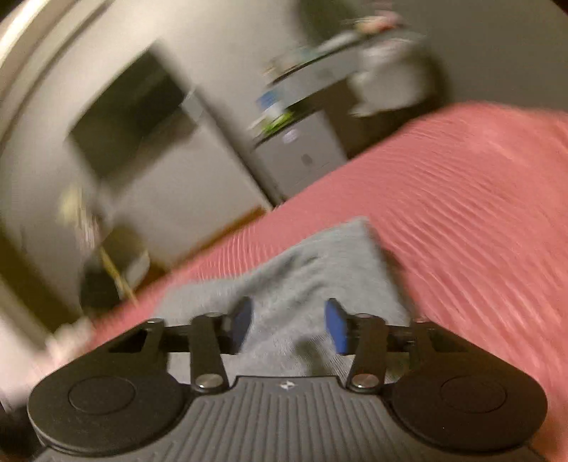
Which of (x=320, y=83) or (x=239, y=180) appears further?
(x=239, y=180)

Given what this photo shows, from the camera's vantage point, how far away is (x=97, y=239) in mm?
1894

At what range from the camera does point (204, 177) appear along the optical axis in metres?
1.938

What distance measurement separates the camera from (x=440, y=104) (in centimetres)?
138.5

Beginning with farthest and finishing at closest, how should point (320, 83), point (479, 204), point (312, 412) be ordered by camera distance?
point (320, 83) > point (479, 204) > point (312, 412)

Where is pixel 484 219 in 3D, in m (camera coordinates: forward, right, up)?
(0.281, 0.253, 0.032)

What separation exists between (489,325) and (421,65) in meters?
1.451

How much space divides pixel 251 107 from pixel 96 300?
2.044 metres

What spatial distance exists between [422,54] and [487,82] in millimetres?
390

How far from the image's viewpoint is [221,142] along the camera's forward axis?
4.992 ft

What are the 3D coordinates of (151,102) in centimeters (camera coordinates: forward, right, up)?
(152.0, -96.0, 99.0)

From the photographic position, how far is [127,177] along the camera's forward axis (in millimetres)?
1837

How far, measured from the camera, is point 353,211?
444 millimetres

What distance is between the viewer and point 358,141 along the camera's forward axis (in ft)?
5.043

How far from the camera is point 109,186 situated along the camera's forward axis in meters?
1.837

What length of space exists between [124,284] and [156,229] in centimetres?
53.4

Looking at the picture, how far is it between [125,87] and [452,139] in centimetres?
200.1

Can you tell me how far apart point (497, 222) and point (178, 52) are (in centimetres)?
199.7

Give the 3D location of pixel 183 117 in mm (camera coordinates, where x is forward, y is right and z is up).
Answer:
(1694, -764, 914)

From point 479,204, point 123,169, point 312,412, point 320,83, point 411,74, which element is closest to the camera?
point 312,412

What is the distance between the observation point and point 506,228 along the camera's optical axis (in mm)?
249

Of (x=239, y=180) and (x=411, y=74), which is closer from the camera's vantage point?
(x=411, y=74)

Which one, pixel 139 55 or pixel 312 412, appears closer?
pixel 312 412
